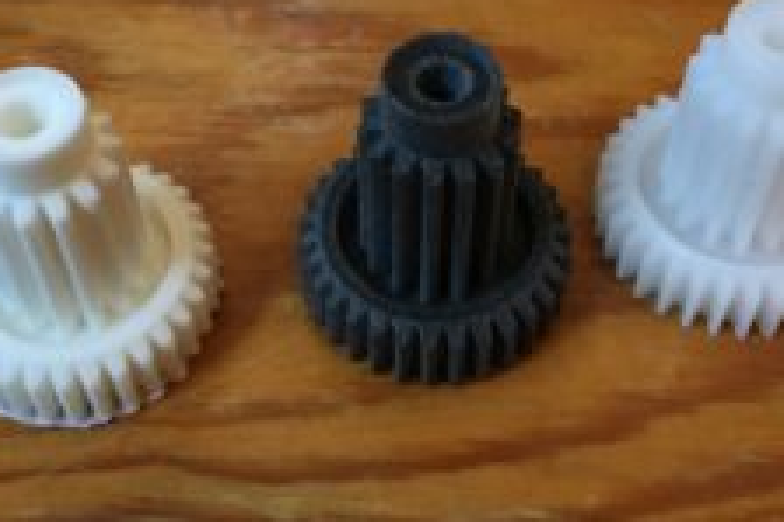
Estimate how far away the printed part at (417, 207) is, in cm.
14.5
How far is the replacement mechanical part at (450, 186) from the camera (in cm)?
14.5
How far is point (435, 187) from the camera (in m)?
0.13
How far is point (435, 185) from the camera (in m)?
0.13
